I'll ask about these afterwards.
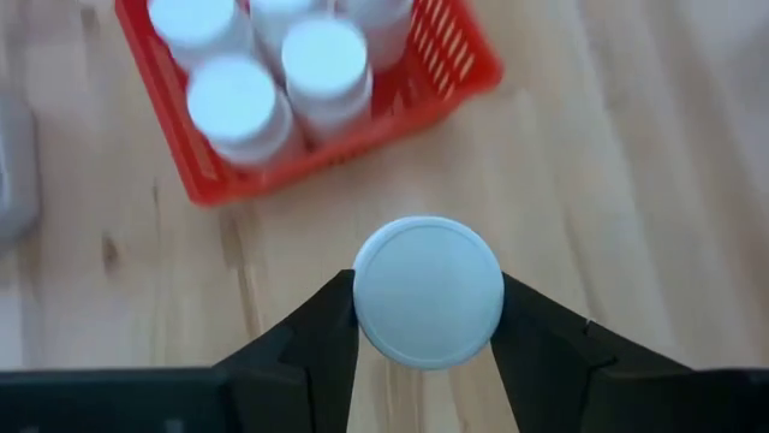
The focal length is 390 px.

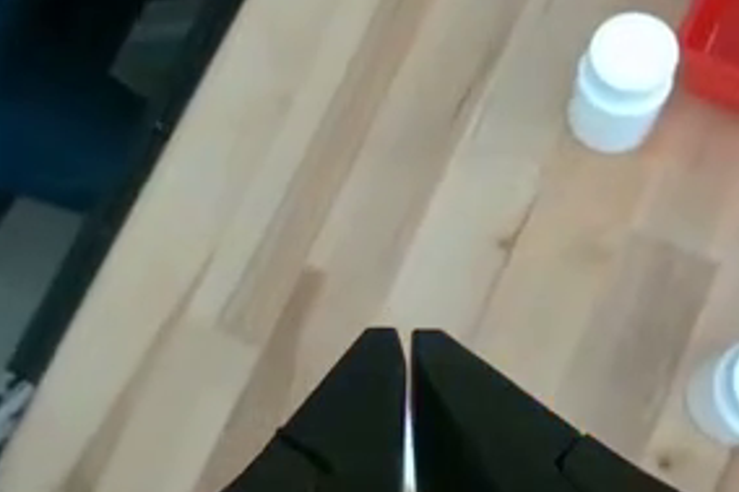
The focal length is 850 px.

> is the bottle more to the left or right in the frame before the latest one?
left
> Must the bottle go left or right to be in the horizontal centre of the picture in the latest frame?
left
